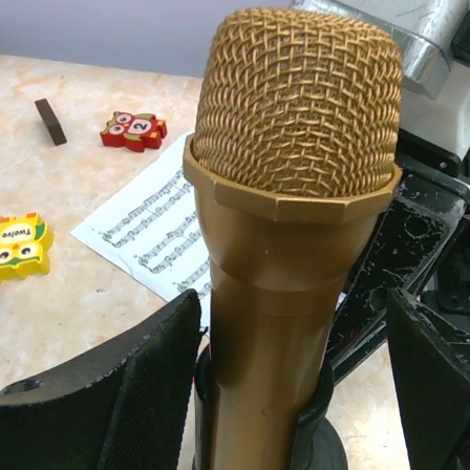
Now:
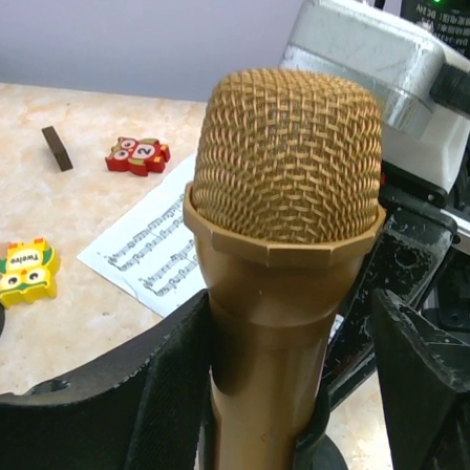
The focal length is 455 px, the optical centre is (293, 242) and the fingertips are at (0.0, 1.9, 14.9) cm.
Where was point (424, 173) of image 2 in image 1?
[437, 139]
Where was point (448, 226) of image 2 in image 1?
[462, 194]
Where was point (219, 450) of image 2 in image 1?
[217, 423]
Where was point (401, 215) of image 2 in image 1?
[412, 182]
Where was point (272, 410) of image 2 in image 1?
[274, 382]
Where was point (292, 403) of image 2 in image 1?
[295, 376]
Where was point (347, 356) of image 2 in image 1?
[351, 330]
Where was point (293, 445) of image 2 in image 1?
[295, 420]
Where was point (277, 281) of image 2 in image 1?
[285, 239]
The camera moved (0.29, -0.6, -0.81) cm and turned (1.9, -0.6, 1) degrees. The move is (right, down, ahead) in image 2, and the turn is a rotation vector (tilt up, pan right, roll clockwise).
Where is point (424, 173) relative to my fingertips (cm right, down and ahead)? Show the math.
Match in image 1: (437, 139)
Lens distortion: small
Corrected for the turn = (437, 139) rotated by (-1.9, 0.6, -1) degrees = (440, 152)
Parallax in y = 152 - 173 = -21 px
Pixels from centre = 152 - 242 = -90 px
Depth = (focal length × move down - pixels from centre × move ahead) / parallax = (455 × (-0.6) - (-90) × (-0.81)) / (-21) = (-273 - 72.9) / (-21) = -345.9 / (-21) = 16.5 cm
Right of the camera = (x - centre x) × depth / focal length = (424 - 293) × 16.5 / 455 = 4.8 cm
Down from the camera = (y - centre y) × depth / focal length = (173 - 242) × 16.5 / 455 = -2.5 cm
From the fingertips = (right, down, depth) - fingertips = (4.8, -2.5, 16.5) - (0.0, 1.9, 14.9) = (4.8, -4.4, 1.6) cm
Would closing now pinch that exact spot? no
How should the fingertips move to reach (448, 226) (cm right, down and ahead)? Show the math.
Match in image 1: (462, 194)
Lens distortion: small
Corrected for the turn = (462, 194) rotated by (-1.9, 0.6, -1) degrees = (466, 206)
Parallax in y = 206 - 226 = -20 px
Pixels from centre = 206 - 242 = -36 px
Depth = (focal length × move down - pixels from centre × move ahead) / parallax = (455 × (-0.6) - (-36) × (-0.81)) / (-20) = (-273 - 29.16) / (-20) = -302.16 / (-20) = 15.1 cm
Right of the camera = (x - centre x) × depth / focal length = (448 - 293) × 15.1 / 455 = 5.1 cm
Down from the camera = (y - centre y) × depth / focal length = (226 - 242) × 15.1 / 455 = -0.5 cm
From the fingertips = (right, down, depth) - fingertips = (5.1, -0.5, 15.1) - (0.0, 1.9, 14.9) = (5.1, -2.4, 0.2) cm
Would closing now pinch that exact spot? no
